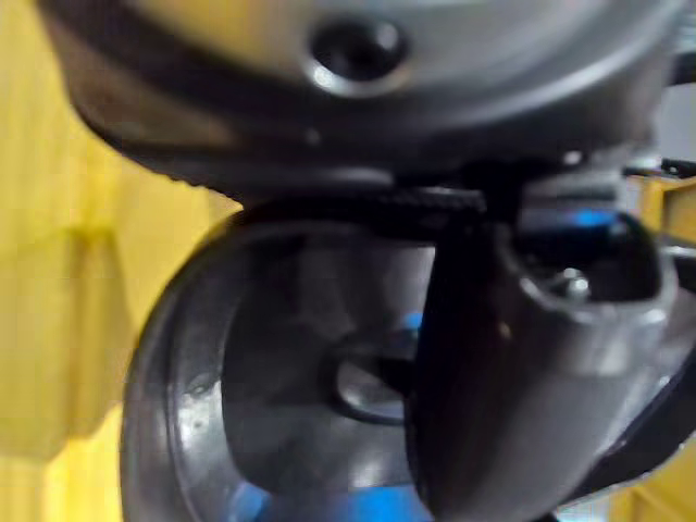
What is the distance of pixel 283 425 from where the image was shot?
93 mm

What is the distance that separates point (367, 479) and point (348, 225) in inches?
3.11

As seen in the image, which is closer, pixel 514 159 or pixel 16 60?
pixel 514 159

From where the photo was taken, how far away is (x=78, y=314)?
4.43 inches

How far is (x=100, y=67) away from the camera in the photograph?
0.147 feet

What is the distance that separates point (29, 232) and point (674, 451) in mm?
257

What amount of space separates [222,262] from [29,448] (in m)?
0.111

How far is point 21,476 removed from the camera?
4.27 inches

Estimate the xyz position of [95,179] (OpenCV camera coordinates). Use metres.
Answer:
(-0.094, -0.035, 0.114)

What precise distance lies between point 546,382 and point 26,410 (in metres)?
0.154

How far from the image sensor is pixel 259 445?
92 millimetres

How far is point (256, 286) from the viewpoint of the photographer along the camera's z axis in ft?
0.261

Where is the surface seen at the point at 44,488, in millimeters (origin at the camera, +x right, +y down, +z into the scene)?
(-111, 73, 110)

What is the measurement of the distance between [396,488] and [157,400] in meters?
0.072

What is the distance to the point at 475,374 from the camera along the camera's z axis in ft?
0.181

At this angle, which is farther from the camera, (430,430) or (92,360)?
(92,360)

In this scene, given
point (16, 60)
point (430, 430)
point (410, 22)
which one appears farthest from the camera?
point (16, 60)

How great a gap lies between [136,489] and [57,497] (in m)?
0.078

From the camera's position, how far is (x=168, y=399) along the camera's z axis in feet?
0.252

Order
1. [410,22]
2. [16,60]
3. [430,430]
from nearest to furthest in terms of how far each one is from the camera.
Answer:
1. [410,22]
2. [430,430]
3. [16,60]

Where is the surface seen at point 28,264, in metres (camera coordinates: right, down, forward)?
(-0.107, -0.005, 0.103)

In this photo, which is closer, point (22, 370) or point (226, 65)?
point (226, 65)

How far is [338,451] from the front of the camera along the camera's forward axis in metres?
0.097
